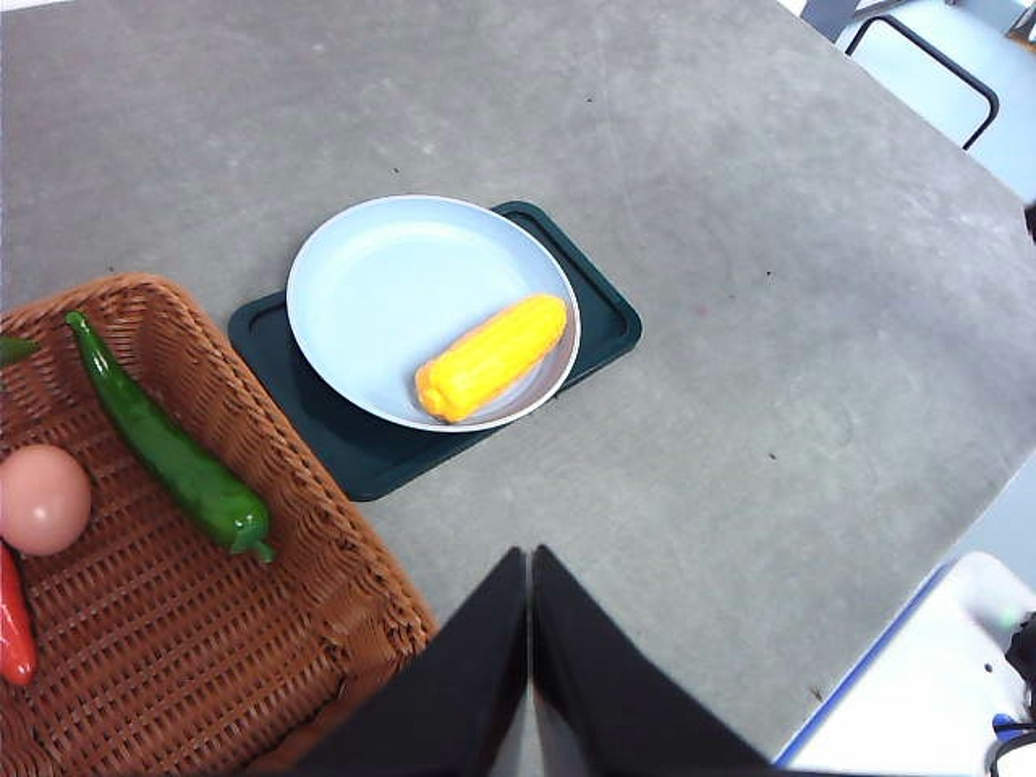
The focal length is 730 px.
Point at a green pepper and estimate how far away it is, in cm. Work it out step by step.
Location: (164, 445)
Edge pixels: (83, 360), (272, 555)
Size in pixels = √((272 - 83)² + (555 - 360)²) = 272 px
Real size ≈ 15.4 cm
Depth = focal length × real size / size in pixels = 730 × 15.4 / 272 = 41.3 cm
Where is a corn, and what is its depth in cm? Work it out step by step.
Location: (494, 355)
Edge pixels: (475, 329), (514, 383)
Size in pixels = √((514 - 475)² + (383 - 329)²) = 67 px
Real size ≈ 4.7 cm
Depth = focal length × real size / size in pixels = 730 × 4.7 / 67 = 51.2 cm
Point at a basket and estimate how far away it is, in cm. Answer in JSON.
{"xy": [148, 649], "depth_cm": 37.1}
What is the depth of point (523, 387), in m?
0.526
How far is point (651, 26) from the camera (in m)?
0.848
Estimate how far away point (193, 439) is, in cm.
41.9
